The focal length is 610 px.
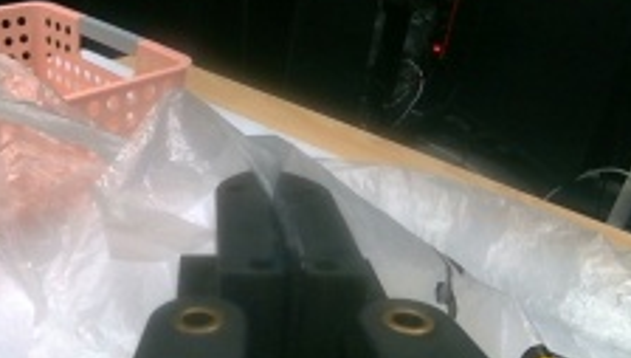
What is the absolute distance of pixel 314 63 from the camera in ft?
5.747

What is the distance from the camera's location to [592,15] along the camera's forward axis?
5.516 feet

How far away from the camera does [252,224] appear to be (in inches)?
3.59

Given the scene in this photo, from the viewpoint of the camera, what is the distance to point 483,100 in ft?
6.565

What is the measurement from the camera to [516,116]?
1905 mm

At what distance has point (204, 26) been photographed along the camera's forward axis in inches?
58.74

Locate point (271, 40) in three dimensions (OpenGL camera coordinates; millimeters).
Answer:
(-120, 365, -1643)

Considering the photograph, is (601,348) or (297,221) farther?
(601,348)

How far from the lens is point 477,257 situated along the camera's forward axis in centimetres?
33.2

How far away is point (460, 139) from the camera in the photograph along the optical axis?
2023mm

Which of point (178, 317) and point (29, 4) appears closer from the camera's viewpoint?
point (178, 317)

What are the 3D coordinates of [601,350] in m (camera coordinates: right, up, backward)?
(0.134, -0.082, -0.311)

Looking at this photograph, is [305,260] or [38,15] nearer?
[305,260]

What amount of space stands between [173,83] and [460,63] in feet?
5.742

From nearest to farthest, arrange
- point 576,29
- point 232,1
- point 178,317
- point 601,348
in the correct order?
point 178,317 < point 601,348 < point 232,1 < point 576,29

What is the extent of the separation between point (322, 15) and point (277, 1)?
150 millimetres

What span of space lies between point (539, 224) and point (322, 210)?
0.271 metres

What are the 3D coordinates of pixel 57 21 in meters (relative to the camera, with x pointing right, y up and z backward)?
(-0.223, 0.138, -0.510)

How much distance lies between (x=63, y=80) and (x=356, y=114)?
4.759 feet

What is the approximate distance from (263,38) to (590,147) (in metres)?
0.896

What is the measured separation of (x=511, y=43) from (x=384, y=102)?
1.291 feet

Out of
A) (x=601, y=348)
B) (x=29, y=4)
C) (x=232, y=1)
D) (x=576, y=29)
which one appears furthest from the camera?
(x=576, y=29)

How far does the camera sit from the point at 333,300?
0.253 feet
